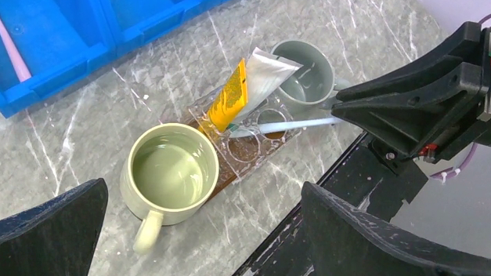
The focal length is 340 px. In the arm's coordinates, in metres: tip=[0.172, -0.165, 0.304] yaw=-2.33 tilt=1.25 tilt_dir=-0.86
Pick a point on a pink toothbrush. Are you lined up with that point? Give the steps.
Pink toothbrush: at (20, 67)
Where the gripper would land if it went straight down: (155, 232)
Gap right in the picture ~ -0.174 m
Gap up in the picture ~ 0.204 m
Picture right, in the arm's axes = (cos(yaw), sin(yaw)) = (cos(-2.33), sin(-2.33)) = (-0.688, -0.725)
Picture up, in the arm's axes = (-sin(yaw), cos(yaw)) = (0.725, -0.688)
Move = gap right * picture right + gap up * picture up = -0.174 * (-0.688, -0.725) + 0.204 * (0.725, -0.688) = (0.268, -0.014) m
Target = tip + move = (0.172, -0.165) + (0.268, -0.014) = (0.440, -0.179) m
Distance to move = sqrt(0.268**2 + (-0.014)**2) = 0.268 m
Lined up (within 0.02 m)? 0.268 >= 0.02, so no
